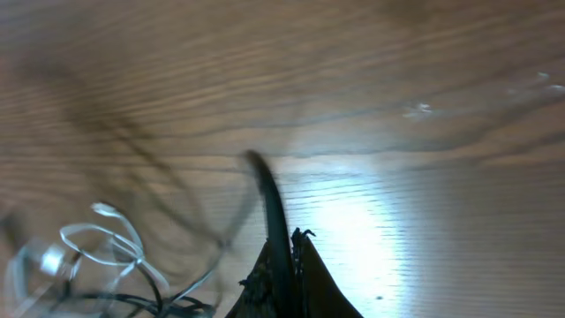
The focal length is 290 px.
For the spot at pixel (x=516, y=220) and the spot at pixel (x=401, y=260), whose distance to the camera is larger?
(a) the spot at pixel (x=516, y=220) (b) the spot at pixel (x=401, y=260)
Answer: (b)
Please tell me whether the spot at pixel (x=118, y=144) or the spot at pixel (x=176, y=57) is farther from the camera.
(a) the spot at pixel (x=176, y=57) (b) the spot at pixel (x=118, y=144)
Answer: (b)
does the spot at pixel (x=149, y=202) exceed 60 cm in distance from the camera
(a) No (b) Yes
Answer: (a)
The spot at pixel (x=168, y=123): more than 10 cm from the lens or not?
(a) No (b) Yes
Answer: (b)
camera to the spot at pixel (x=331, y=130) distance pls
(a) 21.4 cm (b) 13.2 cm
Answer: (a)
How far is it from the spot at pixel (x=118, y=144) over to the spot at pixel (x=516, y=220)?
(a) 63.8 cm (b) 18.6 cm (c) 34.4 cm (d) 118.2 cm
Answer: (c)
